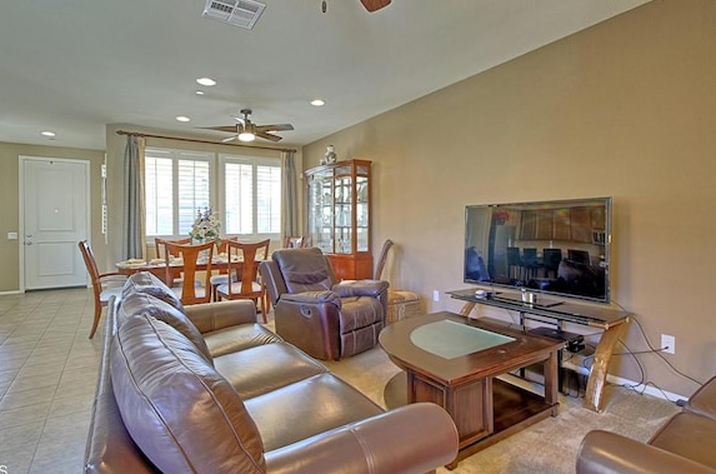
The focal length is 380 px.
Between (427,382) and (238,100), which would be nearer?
(427,382)

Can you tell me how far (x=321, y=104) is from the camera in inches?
182

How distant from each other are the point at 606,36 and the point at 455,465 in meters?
3.08

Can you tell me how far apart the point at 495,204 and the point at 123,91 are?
4.02 m

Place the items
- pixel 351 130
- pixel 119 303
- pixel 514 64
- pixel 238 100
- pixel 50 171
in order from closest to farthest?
pixel 119 303 → pixel 514 64 → pixel 238 100 → pixel 351 130 → pixel 50 171

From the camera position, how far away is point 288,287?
367 cm

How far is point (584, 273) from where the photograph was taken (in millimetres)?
2706

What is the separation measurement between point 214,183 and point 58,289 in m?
3.58

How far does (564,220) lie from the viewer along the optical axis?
9.16 feet

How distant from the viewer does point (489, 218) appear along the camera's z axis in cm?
328

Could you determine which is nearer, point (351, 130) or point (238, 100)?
point (238, 100)

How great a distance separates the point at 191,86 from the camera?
13.0ft

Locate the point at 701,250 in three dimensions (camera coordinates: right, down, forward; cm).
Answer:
(219, 9, 245)

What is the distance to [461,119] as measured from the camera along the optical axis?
3985mm

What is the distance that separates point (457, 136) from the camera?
404cm

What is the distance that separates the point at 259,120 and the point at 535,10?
3743mm

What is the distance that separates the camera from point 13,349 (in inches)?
142

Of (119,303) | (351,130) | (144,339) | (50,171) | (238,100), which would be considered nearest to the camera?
(144,339)

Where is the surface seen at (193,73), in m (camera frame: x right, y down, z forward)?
(-1.57, -1.56, 3.60)

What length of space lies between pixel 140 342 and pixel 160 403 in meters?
0.34

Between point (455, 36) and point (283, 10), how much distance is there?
52.6 inches

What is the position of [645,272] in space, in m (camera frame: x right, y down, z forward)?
(2.01, 0.24, 2.70)

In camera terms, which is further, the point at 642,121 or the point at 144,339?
the point at 642,121
